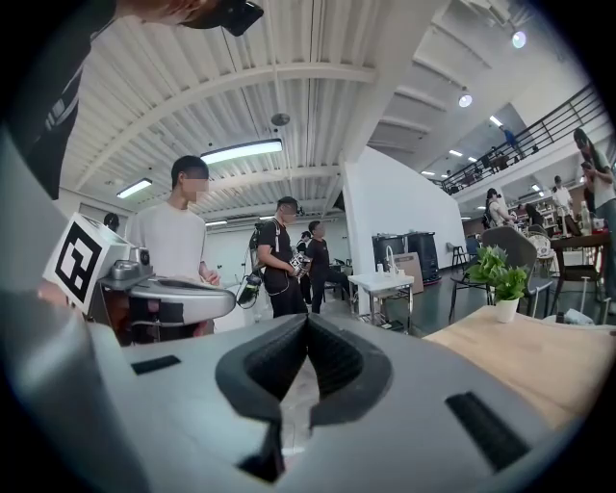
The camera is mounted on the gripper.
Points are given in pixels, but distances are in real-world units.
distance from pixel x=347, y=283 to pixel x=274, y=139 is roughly 2.34 m
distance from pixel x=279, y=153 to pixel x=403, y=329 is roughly 2.99 m
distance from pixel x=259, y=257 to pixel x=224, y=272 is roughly 4.67 m
